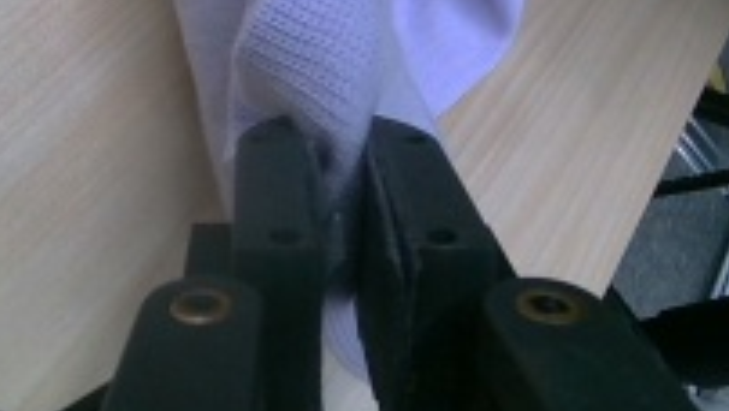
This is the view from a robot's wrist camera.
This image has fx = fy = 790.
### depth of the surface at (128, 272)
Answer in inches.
6 inches

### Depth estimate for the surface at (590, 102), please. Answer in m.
0.24 metres

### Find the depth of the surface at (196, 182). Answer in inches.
7 inches

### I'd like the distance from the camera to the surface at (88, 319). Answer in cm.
15 centimetres

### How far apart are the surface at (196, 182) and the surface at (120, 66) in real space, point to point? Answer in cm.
3 centimetres

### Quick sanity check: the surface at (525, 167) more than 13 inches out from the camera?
Nope

